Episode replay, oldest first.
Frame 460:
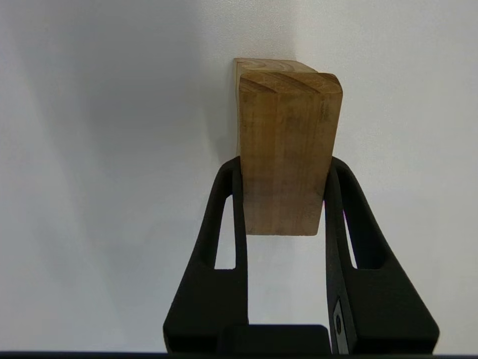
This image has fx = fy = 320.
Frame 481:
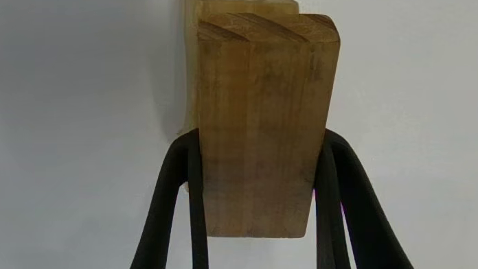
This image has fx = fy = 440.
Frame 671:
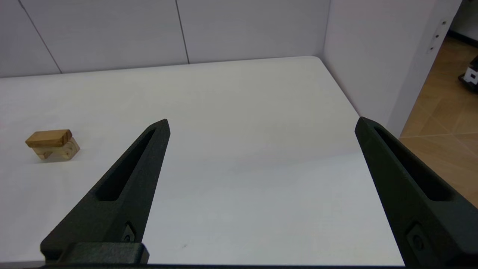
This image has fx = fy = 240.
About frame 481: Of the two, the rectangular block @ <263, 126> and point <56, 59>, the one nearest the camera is the rectangular block @ <263, 126>.
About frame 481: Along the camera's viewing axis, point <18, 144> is 0.169 m out.
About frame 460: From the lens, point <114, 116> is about 0.165 m away.
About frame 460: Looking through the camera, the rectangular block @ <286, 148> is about 0.121 m away.
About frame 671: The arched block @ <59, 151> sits 0.401 m from the camera.
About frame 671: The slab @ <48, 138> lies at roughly 0.389 m from the camera.
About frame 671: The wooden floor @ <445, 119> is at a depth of 1.863 m.
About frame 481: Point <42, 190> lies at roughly 0.178 m from the camera.
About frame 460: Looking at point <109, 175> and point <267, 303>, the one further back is point <267, 303>.
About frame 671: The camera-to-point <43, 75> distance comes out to 0.724 m.
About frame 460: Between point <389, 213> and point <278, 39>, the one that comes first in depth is point <278, 39>.
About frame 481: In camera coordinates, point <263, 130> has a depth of 0.123 m.
